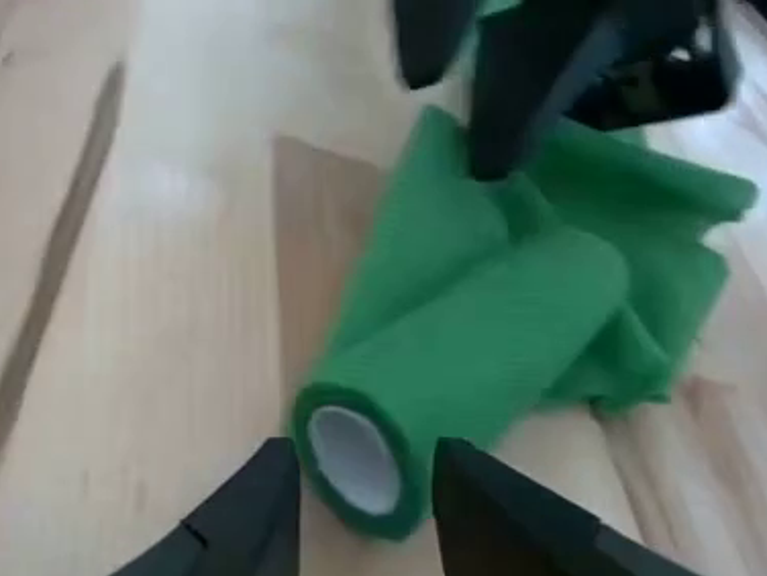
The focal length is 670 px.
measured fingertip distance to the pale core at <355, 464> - 0.016 m.
